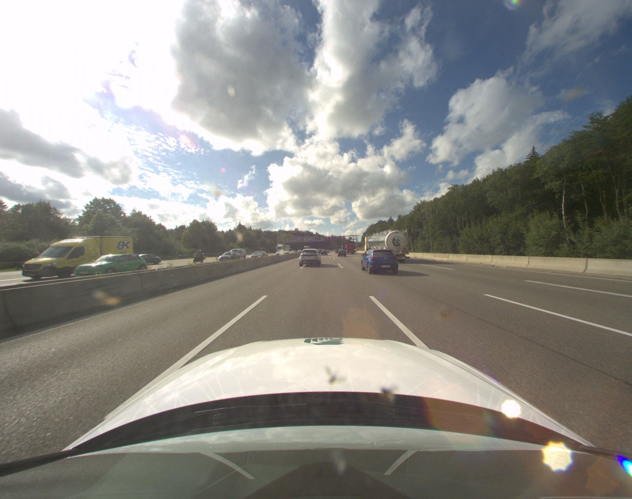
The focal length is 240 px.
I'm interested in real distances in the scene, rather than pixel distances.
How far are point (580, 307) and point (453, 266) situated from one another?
44.6ft

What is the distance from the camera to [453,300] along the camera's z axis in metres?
6.85

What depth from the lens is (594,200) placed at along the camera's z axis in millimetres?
40561

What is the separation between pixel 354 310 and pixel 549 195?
6258 cm

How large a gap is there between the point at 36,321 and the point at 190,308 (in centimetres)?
295

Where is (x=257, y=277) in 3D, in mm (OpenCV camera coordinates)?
(-3586, 1655, 13543)

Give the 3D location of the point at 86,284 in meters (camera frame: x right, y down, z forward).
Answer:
(-6.40, 0.97, 6.48)

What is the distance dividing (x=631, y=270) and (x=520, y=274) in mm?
3963

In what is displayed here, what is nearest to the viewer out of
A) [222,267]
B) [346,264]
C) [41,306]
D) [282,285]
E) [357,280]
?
[41,306]

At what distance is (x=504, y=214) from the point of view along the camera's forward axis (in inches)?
1893

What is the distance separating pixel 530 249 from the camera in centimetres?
3452

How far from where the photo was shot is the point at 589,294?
7.24m

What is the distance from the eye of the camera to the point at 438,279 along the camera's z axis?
11551 mm

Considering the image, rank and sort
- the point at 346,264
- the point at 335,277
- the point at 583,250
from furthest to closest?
1. the point at 583,250
2. the point at 346,264
3. the point at 335,277

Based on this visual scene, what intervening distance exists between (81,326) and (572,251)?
43.0 meters

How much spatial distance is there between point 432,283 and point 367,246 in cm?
2659

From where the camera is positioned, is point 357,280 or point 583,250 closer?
point 357,280

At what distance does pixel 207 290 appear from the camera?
919cm

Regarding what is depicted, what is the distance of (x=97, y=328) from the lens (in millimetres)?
4800

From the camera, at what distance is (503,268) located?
16574 millimetres

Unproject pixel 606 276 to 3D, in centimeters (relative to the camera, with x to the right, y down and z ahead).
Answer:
(1348, 134, 1116)

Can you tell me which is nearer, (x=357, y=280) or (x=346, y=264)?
(x=357, y=280)

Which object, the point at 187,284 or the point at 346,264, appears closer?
the point at 187,284
